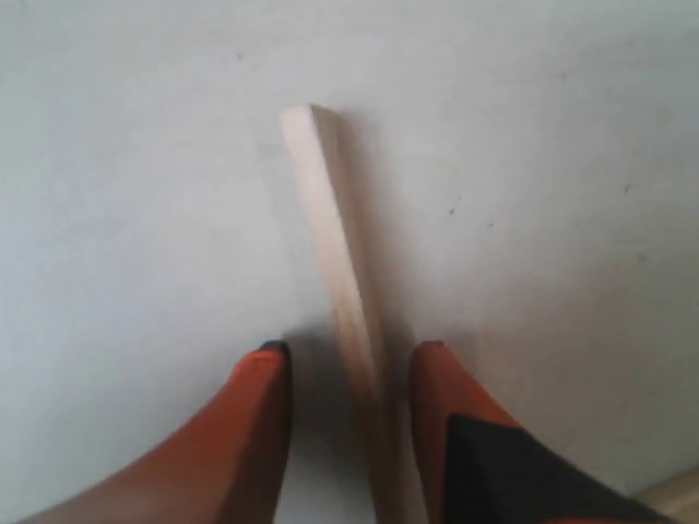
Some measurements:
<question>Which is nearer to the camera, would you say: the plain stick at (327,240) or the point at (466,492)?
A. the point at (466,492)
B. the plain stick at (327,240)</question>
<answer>A</answer>
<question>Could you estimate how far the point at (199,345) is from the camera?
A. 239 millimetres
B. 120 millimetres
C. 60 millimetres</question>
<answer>B</answer>
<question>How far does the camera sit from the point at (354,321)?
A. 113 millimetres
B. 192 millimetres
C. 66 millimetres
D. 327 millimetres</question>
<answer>A</answer>
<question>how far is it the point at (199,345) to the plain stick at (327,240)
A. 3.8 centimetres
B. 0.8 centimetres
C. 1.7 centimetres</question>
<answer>A</answer>
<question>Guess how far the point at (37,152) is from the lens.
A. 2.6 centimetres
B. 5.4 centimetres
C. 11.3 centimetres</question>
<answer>C</answer>
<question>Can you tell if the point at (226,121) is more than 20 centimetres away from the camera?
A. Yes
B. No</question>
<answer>B</answer>
